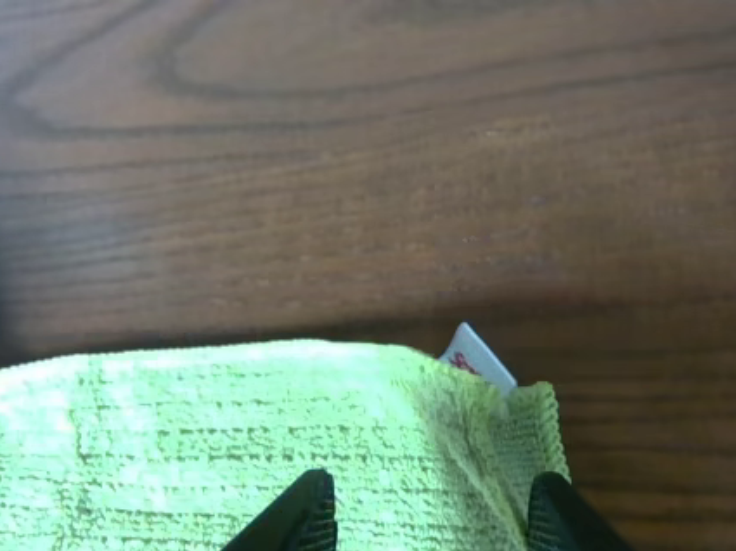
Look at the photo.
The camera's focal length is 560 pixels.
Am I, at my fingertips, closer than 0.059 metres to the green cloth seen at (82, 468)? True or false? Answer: False
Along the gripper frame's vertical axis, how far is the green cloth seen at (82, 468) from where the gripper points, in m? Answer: down: 0.045
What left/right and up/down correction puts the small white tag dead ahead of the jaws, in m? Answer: right: 0.009, up: 0.000
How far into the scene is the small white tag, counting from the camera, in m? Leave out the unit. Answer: 0.145
